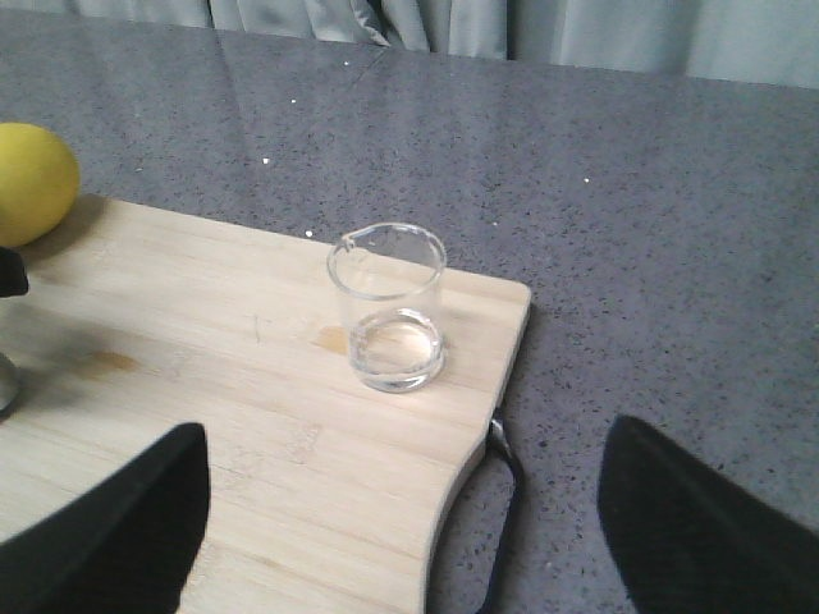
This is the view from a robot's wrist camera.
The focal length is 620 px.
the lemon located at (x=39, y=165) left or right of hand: Left.
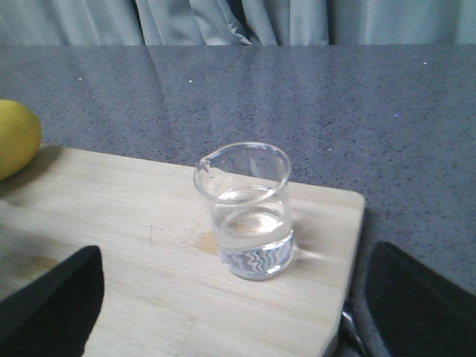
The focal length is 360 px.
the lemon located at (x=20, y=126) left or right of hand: Left.
